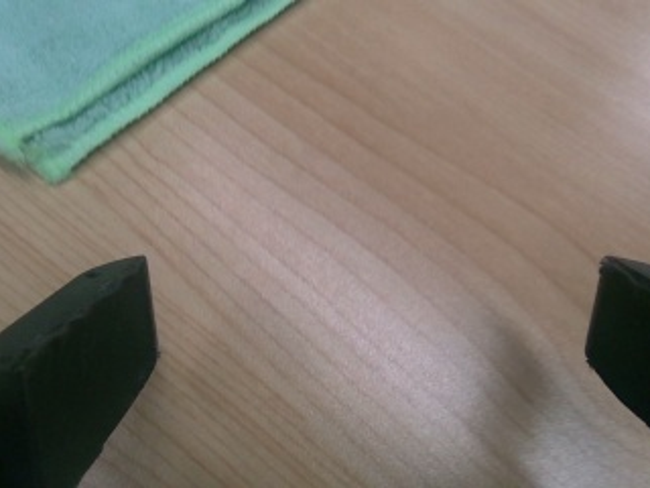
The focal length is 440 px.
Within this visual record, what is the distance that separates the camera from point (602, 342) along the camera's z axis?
81 mm

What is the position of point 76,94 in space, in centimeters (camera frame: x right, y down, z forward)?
(-7.5, -4.5, 13.3)

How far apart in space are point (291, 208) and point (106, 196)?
53mm

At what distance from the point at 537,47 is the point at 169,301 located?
0.151 metres

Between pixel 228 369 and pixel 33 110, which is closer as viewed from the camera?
pixel 228 369

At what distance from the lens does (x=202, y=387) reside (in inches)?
4.14

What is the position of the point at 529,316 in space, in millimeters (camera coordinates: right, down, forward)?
(53, 19, 115)

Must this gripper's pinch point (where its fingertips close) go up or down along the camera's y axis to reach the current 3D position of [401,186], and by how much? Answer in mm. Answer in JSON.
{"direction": "up", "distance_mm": 24}

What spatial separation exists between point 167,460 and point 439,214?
0.093m

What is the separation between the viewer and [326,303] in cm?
11.5

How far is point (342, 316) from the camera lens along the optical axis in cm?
11.4

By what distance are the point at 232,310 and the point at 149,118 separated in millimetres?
69

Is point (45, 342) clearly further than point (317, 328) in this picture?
No

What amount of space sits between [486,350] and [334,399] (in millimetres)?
40

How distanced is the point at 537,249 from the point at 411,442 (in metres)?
0.063

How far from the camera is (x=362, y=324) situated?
11.3cm

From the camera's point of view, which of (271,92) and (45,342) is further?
(271,92)

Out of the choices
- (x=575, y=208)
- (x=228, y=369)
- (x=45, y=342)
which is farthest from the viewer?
(x=575, y=208)

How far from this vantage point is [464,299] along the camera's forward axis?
0.381 ft

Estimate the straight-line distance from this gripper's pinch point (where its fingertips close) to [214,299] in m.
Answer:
0.040

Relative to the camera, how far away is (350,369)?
0.108 meters

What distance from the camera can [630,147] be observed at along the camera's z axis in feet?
0.456

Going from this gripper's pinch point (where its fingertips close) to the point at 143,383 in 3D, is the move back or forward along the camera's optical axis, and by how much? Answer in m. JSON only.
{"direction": "back", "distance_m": 0.032}

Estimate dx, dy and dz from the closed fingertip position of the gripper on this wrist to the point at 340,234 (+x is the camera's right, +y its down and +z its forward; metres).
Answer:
(-0.006, -0.009, 0.011)

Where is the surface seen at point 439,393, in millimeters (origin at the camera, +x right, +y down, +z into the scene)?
(28, 36, 106)

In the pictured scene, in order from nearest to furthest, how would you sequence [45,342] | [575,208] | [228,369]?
[45,342] → [228,369] → [575,208]

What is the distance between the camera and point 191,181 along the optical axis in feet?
0.423
